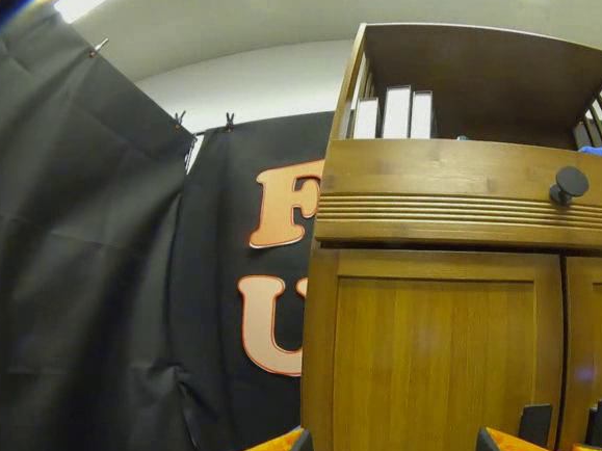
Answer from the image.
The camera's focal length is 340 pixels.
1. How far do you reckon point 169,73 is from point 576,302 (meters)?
3.683 meters
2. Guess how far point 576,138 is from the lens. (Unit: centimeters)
62.3 centimeters
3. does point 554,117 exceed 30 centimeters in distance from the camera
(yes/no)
yes
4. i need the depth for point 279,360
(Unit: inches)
35.1 inches
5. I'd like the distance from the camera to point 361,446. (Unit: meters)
0.270 meters
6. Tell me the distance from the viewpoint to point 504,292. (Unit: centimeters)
27.6 centimeters
